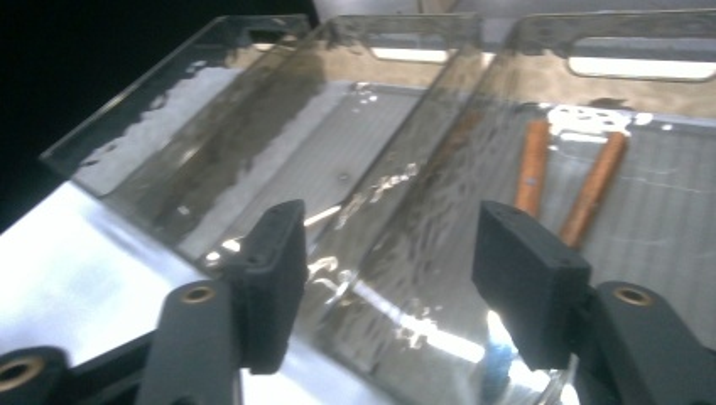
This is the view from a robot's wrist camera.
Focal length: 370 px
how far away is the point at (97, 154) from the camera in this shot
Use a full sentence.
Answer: In this image, the depth of the point at (97, 154) is roughly 38.2 centimetres.
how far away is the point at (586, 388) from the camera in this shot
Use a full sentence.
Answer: In this image, the depth of the point at (586, 388) is roughly 6.4 centimetres.
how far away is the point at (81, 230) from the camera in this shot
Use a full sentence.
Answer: In this image, the depth of the point at (81, 230) is roughly 39.0 centimetres.
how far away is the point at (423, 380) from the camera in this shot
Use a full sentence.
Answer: In this image, the depth of the point at (423, 380) is roughly 19.8 centimetres.
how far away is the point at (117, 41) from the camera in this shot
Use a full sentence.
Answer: In this image, the depth of the point at (117, 41) is roughly 90.3 centimetres.
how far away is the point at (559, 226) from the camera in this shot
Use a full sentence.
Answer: In this image, the depth of the point at (559, 226) is roughly 23.1 centimetres.
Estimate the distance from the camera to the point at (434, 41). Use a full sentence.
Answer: The estimated depth of the point at (434, 41) from the camera is 31.6 centimetres.
